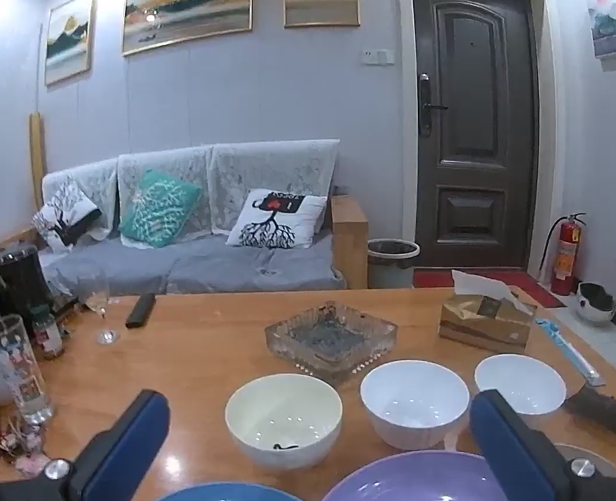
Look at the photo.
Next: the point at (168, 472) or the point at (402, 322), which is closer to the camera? the point at (168, 472)
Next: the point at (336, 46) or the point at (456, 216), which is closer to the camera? the point at (336, 46)
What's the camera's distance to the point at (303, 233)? 5.2ft
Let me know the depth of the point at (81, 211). 5.7ft
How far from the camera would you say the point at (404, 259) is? 5.2ft
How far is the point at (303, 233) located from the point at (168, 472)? 4.3ft
